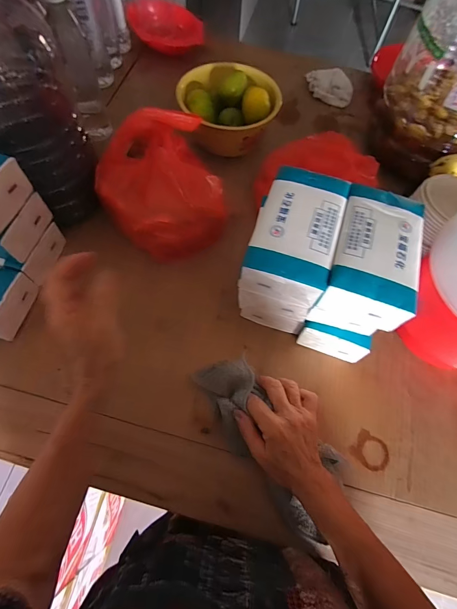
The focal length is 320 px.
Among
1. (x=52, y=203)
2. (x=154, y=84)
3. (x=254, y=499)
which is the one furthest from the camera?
(x=154, y=84)

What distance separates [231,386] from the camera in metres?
0.422

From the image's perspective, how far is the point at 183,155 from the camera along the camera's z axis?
1.671 feet

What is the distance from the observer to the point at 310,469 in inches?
14.13

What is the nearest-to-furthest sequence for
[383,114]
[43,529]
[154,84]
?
[43,529]
[383,114]
[154,84]

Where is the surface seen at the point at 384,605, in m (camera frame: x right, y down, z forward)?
(0.143, 0.276, 0.296)

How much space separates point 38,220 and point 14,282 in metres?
0.091

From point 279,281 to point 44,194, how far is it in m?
0.380

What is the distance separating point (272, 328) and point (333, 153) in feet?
0.981

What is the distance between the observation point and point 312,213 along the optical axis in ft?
1.181

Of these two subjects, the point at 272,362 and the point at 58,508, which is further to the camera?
the point at 272,362

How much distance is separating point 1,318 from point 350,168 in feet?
1.793

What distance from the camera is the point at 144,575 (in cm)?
27.2

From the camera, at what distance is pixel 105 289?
1.020 feet

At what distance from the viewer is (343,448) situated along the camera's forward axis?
1.390 ft

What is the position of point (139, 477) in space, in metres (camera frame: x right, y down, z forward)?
(-0.107, 0.207, 0.388)

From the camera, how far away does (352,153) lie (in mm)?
518

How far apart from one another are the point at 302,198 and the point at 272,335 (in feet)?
0.671

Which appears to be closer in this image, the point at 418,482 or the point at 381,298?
the point at 381,298

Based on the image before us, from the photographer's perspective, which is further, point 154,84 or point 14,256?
point 154,84

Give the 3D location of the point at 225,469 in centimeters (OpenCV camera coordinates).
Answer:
(-0.4, 20.4, 39.9)

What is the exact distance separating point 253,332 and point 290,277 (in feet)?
0.549

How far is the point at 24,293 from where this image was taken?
1.483 ft
